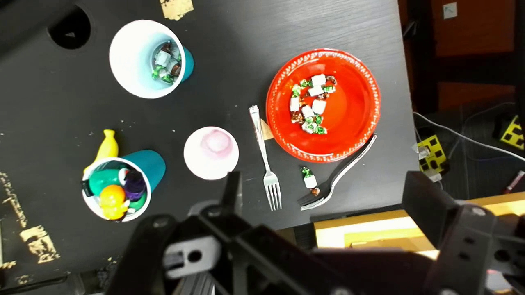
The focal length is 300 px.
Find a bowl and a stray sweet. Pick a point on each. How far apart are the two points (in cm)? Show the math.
Bowl: pixel (354, 100), depth ≈ 49.7 cm
Stray sweet: pixel (310, 182), depth ≈ 54.6 cm
Difference in the image plane ≈ 15.5 cm
Depth difference = 54.6 − 49.7 = 4.9 cm
Total distance = √(difference in the image plane² + depth difference²) = √(15.5² + 4.9²) = 16.3 cm
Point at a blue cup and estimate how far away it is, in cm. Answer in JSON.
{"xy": [130, 59], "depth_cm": 42.2}
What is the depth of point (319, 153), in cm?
48.7
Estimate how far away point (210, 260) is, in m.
0.12
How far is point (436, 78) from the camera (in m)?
1.10
